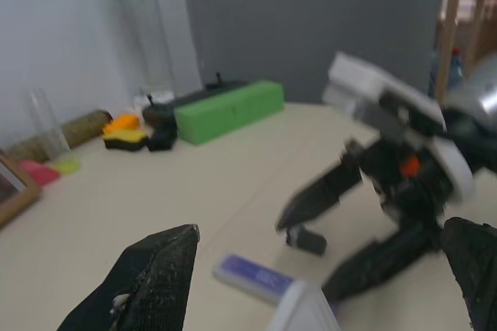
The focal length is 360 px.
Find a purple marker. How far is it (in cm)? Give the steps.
Pixel: (259, 277)
Edge pixels: (246, 291), (259, 263)
Span in the image = √((259 − 246)² + (291 − 263)²) = 31 px
Real span ≈ 2.7 cm
Depth = focal length × real span ÷ span in the image = 360 × 2.7 ÷ 31 = 31.4 cm
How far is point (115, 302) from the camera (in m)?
0.063
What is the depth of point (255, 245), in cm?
34.6
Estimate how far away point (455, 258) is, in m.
0.095
